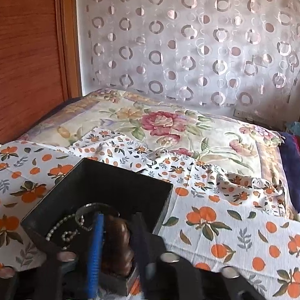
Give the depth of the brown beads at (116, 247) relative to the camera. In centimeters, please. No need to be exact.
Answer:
11 cm
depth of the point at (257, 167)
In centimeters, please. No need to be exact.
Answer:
83 cm
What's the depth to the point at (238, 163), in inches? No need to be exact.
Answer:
33 in
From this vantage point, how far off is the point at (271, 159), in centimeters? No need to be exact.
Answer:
91 cm
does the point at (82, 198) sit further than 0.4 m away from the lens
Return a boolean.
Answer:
False
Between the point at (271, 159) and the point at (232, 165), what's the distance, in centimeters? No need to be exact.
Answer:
30 cm
